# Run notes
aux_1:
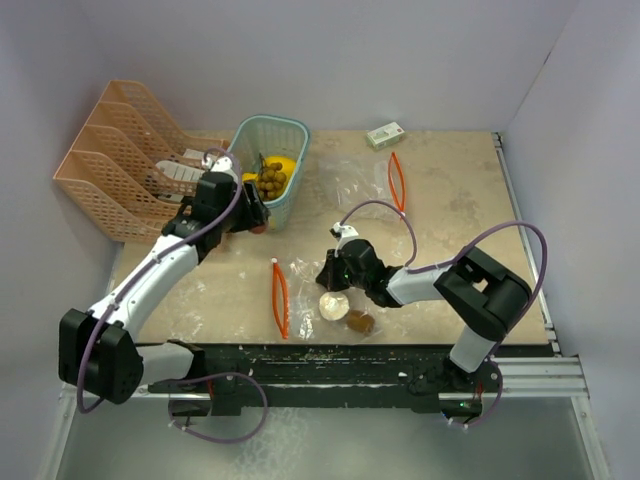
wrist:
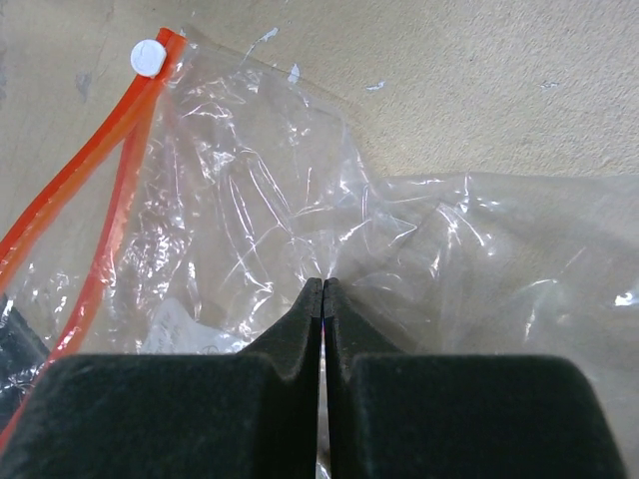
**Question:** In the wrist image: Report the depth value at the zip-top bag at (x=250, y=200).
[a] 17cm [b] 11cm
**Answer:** a

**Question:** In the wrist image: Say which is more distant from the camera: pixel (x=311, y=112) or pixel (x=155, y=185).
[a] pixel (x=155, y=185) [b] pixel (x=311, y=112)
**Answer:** a

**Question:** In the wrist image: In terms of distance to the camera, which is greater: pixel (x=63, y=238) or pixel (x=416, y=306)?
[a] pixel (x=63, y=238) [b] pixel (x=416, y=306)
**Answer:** a

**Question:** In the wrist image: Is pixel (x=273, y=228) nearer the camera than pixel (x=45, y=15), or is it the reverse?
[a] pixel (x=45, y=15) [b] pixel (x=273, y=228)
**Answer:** b

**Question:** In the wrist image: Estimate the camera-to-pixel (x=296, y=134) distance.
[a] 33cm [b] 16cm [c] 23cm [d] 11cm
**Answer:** b

